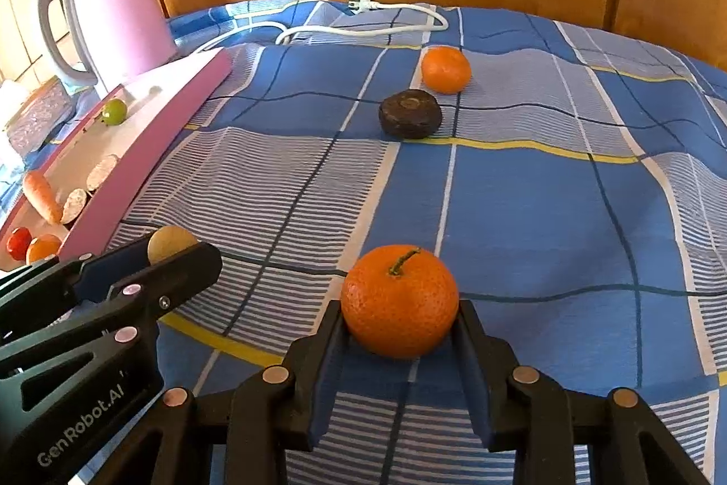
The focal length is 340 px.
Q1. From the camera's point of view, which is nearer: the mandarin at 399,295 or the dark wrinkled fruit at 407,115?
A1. The mandarin.

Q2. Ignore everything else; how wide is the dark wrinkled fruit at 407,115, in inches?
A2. About 1.5 inches.

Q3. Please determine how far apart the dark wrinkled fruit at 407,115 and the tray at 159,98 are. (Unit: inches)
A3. About 11.9 inches.

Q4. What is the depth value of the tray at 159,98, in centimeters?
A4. About 30.3 centimeters.

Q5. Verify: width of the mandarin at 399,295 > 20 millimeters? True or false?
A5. True.

